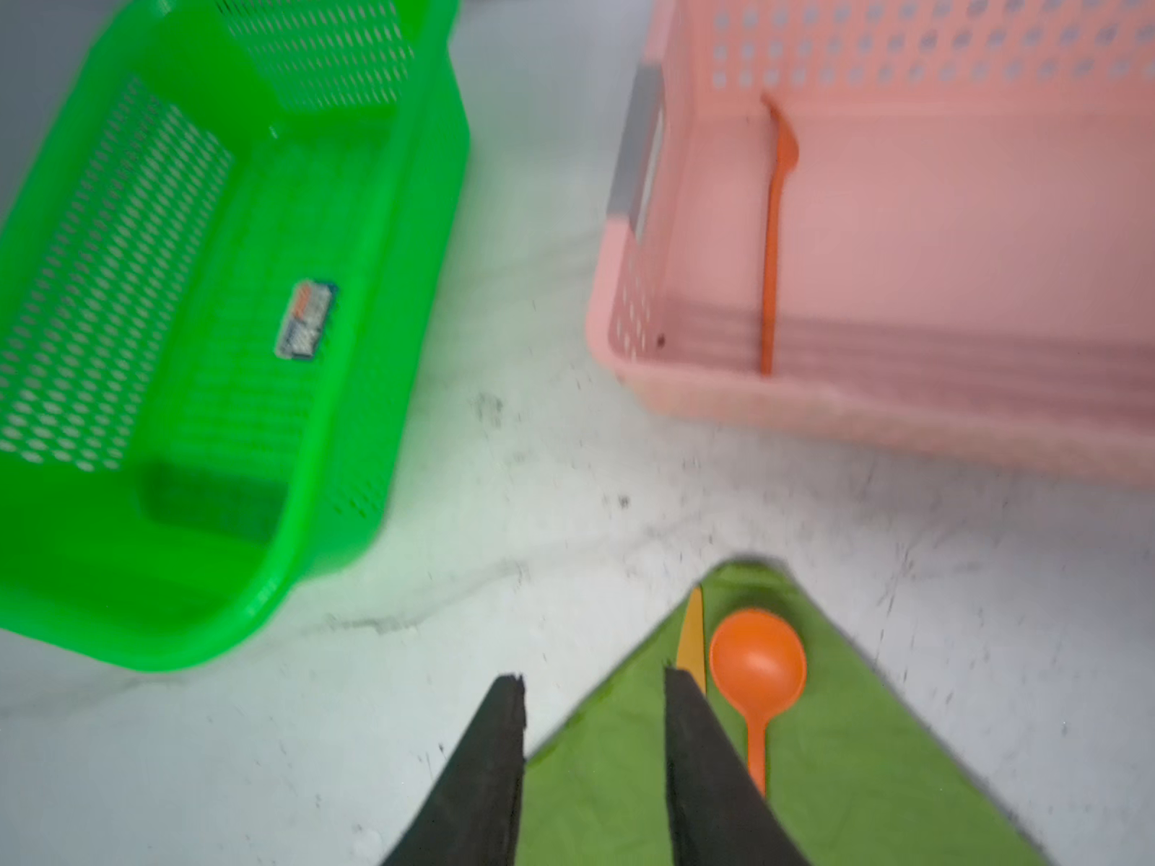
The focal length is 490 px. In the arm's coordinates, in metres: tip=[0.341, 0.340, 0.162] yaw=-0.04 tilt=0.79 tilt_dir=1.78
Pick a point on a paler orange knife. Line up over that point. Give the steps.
Paler orange knife: at (692, 630)
Going straight down, the gripper lands at: (660, 622)
Gap right in the image ≈ 0.015 m
Gap up in the image ≈ -0.002 m
Image right, in the arm's axes = (cos(yaw), sin(yaw)) = (cos(-0.04), sin(-0.04)) = (0.999, -0.040)
Image up, in the arm's axes = (-sin(yaw), cos(yaw)) = (0.040, 0.999)
Move = gap right * image right + gap up * image up = 0.015 * (0.999, -0.040) + (-0.002) * (0.040, 0.999) = (0.015, -0.003) m
New position = tip + move = (0.341, 0.340) + (0.015, -0.003) = (0.356, 0.337) m
Length of the move = sqrt(0.015^2 + (-0.003)^2) = 0.015 m
Lined up before moving (within 0.02 m)? 0.015 < 0.02, so yes
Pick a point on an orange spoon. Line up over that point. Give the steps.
Orange spoon: at (759, 659)
Going straight down, the gripper lands at: (660, 622)
Gap right in the image ≈ 0.044 m
Gap up in the image ≈ -0.012 m
Image right, in the arm's axes = (cos(yaw), sin(yaw)) = (cos(-0.04), sin(-0.04)) = (0.999, -0.040)
Image up, in the arm's axes = (-sin(yaw), cos(yaw)) = (0.040, 0.999)
Move = gap right * image right + gap up * image up = 0.044 * (0.999, -0.040) + (-0.012) * (0.040, 0.999) = (0.043, -0.014) m
New position = tip + move = (0.341, 0.340) + (0.043, -0.014) = (0.384, 0.326) m
Length of the move = sqrt(0.043^2 + (-0.014)^2) = 0.045 m
Lined up before moving (within 0.02 m)? 0.045 >= 0.02, so no
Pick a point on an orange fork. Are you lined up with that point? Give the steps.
Orange fork: at (773, 224)
Going straight down, the gripper lands at: (660, 622)
Gap right in the image ≈ 0.072 m
Gap up in the image ≈ 0.196 m
Image right, in the arm's axes = (cos(yaw), sin(yaw)) = (cos(-0.04), sin(-0.04)) = (0.999, -0.040)
Image up, in the arm's axes = (-sin(yaw), cos(yaw)) = (0.040, 0.999)
Move = gap right * image right + gap up * image up = 0.072 * (0.999, -0.040) + 0.196 * (0.040, 0.999) = (0.080, 0.193) m
New position = tip + move = (0.341, 0.340) + (0.080, 0.193) = (0.421, 0.533) m
Length of the move = sqrt(0.080^2 + 0.193^2) = 0.209 m
Lined up (within 0.02 m)? 0.209 >= 0.02, so no
